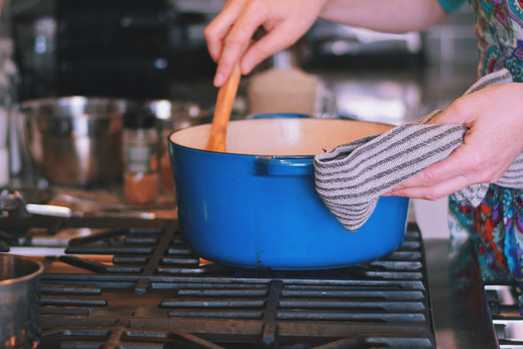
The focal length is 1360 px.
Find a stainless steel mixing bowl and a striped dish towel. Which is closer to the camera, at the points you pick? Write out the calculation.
Stainless steel mixing bowl: pixel (75, 139), depth ≈ 204.3 cm
Striped dish towel: pixel (405, 160), depth ≈ 150.1 cm
Depths: 150.1 < 204.3
Closer to the camera: striped dish towel
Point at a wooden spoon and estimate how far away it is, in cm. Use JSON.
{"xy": [227, 104], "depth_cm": 170.7}
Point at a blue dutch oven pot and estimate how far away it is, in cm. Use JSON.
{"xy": [273, 197], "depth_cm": 157.3}
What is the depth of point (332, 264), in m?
1.610
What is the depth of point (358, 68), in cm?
347.1
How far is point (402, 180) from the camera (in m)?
1.511
